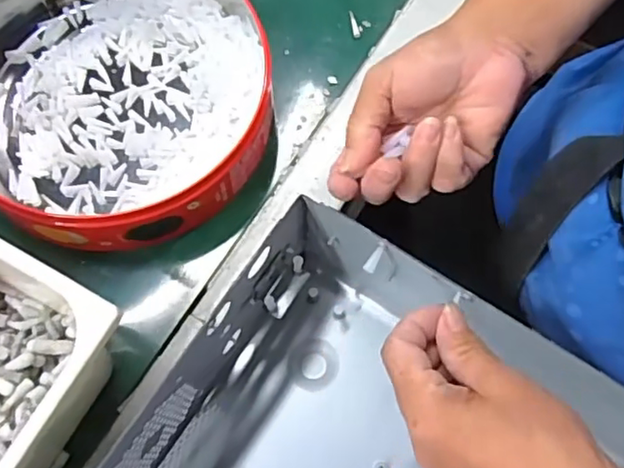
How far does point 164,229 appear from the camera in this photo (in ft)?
1.447

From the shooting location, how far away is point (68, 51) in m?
0.499

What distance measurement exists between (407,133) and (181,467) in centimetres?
25.1

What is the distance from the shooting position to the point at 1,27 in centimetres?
50.9

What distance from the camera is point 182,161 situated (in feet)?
1.552

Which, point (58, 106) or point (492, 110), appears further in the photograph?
point (58, 106)

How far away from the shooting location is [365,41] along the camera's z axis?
520 mm

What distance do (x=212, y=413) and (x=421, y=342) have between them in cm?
17.2

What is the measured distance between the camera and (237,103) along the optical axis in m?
0.474

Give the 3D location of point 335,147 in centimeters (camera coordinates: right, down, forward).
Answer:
(1.7, -6.8, 47.1)

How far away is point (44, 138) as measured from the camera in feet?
1.542

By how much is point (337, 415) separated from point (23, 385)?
19.4 centimetres

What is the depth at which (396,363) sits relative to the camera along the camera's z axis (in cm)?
28.6

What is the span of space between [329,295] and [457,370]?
14.6cm

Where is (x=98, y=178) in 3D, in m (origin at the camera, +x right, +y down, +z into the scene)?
(-0.166, -0.043, 0.465)

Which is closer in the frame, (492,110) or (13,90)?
(492,110)

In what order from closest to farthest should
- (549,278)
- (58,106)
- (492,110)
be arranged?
(492,110), (549,278), (58,106)

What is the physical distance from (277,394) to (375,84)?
212 mm

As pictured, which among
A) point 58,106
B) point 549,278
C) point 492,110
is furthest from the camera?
point 58,106

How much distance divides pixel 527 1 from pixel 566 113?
0.104 m

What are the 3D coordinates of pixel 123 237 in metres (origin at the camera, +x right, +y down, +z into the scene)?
(-0.134, 0.002, 0.428)

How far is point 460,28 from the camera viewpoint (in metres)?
0.311
